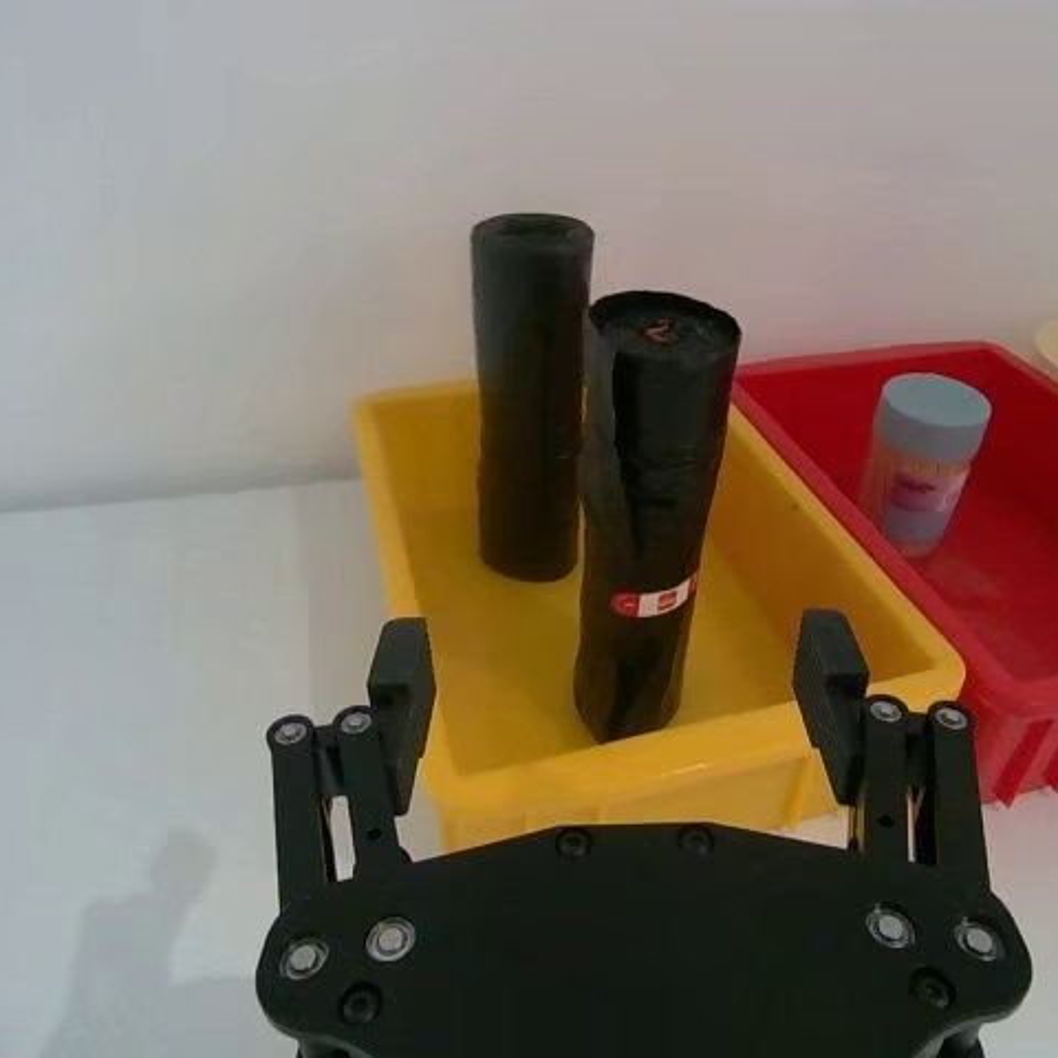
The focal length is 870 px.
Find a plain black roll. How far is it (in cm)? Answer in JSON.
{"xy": [527, 395], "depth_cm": 35.8}
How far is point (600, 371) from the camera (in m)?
0.251
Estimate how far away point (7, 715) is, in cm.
34.0
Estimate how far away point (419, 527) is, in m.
0.450
